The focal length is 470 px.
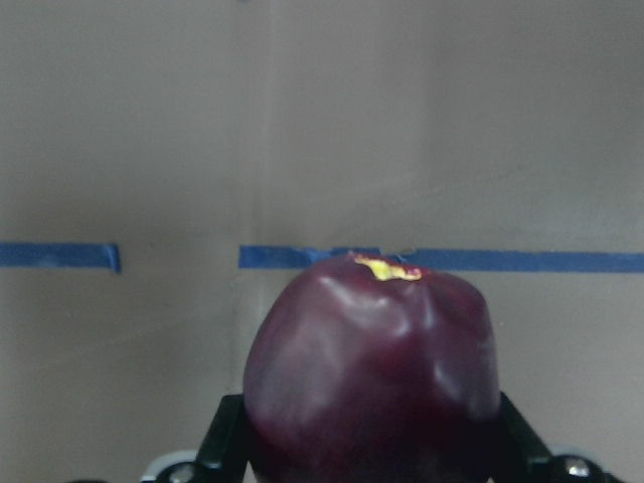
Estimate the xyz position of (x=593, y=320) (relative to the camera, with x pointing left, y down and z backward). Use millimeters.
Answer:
(-129, 37, -224)

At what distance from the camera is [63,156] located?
0.573 feet

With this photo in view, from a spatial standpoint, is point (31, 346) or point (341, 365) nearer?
point (341, 365)

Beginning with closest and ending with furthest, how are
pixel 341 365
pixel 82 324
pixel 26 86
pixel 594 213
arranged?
pixel 341 365 < pixel 26 86 < pixel 82 324 < pixel 594 213

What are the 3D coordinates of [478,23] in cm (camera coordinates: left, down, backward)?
(-6.2, -8.8, -18.7)

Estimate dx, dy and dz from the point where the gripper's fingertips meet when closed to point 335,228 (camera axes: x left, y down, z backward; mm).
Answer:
(8, -64, -35)

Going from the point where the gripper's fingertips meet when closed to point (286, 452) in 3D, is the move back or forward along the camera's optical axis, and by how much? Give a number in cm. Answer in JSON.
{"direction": "back", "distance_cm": 2.9}

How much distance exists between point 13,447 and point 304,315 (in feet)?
0.500

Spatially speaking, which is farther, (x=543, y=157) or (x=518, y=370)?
(x=518, y=370)

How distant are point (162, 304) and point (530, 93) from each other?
177 mm

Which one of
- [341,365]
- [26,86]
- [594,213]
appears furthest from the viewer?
[594,213]

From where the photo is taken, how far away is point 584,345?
0.227 meters

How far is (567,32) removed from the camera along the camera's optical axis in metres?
0.193

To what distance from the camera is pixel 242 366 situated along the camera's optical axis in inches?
7.98

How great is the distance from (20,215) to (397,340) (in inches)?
5.84

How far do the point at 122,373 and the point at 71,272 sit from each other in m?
0.047

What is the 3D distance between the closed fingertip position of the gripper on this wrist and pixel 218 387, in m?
0.073

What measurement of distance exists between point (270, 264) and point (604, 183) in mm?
154

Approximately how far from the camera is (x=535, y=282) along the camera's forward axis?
215mm

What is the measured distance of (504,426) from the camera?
12.8 centimetres

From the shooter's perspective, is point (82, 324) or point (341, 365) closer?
point (341, 365)

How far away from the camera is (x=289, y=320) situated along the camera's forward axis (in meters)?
0.141

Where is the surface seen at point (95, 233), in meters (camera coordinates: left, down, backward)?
(0.090, -0.004, -0.182)

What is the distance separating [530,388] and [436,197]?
0.356 feet

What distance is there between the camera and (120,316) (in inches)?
7.49

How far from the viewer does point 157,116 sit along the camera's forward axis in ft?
0.579

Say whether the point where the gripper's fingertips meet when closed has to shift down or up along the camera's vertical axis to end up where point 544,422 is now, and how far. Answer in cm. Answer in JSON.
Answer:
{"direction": "down", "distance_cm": 3.2}
